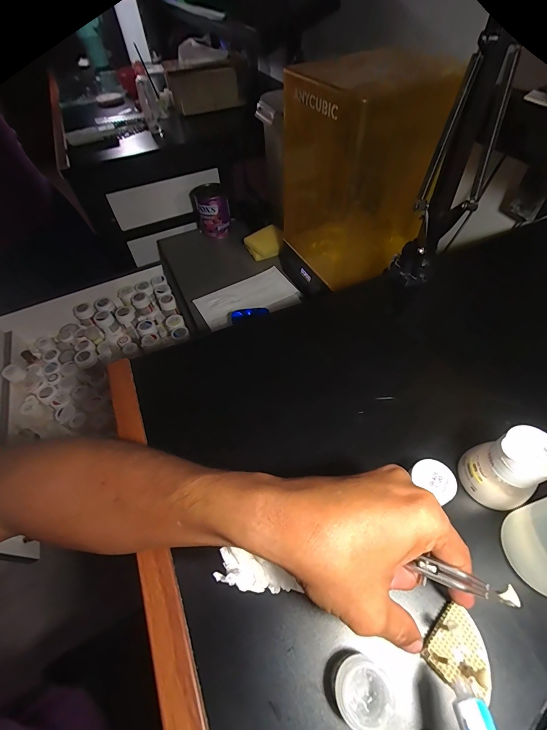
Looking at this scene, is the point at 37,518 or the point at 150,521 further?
the point at 37,518

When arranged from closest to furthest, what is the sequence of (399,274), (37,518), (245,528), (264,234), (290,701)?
(245,528), (290,701), (37,518), (399,274), (264,234)

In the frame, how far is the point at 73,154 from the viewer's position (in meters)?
0.75

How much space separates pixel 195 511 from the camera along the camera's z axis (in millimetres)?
187

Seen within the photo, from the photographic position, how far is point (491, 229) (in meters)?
0.59

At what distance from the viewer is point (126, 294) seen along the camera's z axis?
2.884ft

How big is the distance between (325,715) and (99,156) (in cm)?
96.4

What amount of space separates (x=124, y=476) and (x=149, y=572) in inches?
3.22

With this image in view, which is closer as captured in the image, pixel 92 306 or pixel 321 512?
pixel 321 512

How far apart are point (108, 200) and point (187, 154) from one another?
0.872ft

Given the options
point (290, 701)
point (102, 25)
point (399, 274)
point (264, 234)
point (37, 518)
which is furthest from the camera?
point (102, 25)

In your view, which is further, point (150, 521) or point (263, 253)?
point (263, 253)

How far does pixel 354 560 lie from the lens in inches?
6.54

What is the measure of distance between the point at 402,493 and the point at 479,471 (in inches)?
4.28

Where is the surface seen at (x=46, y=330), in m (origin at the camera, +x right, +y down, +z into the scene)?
(-0.620, -0.094, 0.871)

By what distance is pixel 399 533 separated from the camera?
0.565 ft

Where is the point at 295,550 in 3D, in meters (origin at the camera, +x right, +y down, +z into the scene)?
(0.012, 0.098, 0.169)

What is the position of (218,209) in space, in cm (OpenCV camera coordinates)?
(-13.9, -38.9, 79.8)

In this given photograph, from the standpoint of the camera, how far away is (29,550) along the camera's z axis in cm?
60.2

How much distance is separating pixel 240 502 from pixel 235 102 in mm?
1051

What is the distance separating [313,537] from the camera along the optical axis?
16.9 cm

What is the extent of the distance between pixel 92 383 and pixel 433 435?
0.76 metres

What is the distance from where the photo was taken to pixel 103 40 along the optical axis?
1.10 metres
